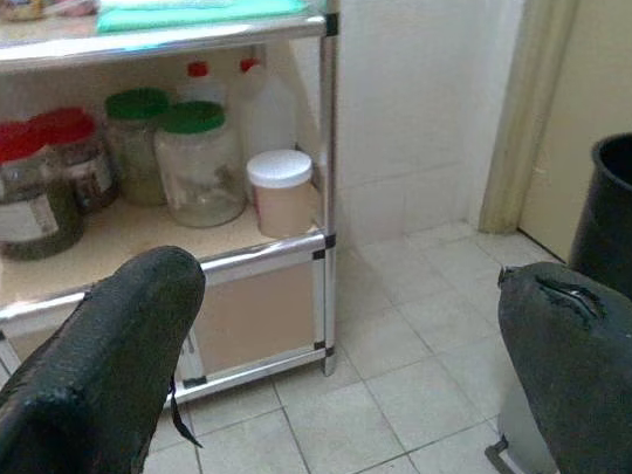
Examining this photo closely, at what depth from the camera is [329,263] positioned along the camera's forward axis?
2.819ft

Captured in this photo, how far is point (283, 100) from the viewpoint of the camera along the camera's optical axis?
81.4 cm

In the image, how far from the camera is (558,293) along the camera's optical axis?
0.08 m

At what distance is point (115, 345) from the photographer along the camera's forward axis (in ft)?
0.21

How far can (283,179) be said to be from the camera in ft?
2.54

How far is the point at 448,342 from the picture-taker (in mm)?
1062

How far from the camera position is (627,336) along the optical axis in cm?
6.5

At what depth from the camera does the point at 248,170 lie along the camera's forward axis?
0.79m

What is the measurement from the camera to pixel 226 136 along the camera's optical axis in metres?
0.81

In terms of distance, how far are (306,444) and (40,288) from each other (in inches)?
20.93

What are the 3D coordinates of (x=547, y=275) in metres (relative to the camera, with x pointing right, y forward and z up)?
(0.039, 0.079, -0.006)

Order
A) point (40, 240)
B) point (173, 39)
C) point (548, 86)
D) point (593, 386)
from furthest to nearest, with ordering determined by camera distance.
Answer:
point (548, 86) → point (40, 240) → point (173, 39) → point (593, 386)

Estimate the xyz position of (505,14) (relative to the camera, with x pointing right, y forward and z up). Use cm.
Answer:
(44.5, 112.7, 52.4)

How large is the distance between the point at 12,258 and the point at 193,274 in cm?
83.0

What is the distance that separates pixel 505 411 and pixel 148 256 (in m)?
0.93

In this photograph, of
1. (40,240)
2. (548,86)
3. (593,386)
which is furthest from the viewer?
(548,86)

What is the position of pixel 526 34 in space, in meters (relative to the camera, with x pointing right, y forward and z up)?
(0.483, 1.100, 0.466)

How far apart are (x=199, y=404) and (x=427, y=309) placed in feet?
1.85

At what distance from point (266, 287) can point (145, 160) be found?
0.32 meters

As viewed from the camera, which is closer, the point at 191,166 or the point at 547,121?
the point at 191,166

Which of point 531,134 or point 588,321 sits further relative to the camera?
point 531,134

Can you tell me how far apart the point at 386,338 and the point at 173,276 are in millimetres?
1031

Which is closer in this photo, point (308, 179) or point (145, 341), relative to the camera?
point (145, 341)
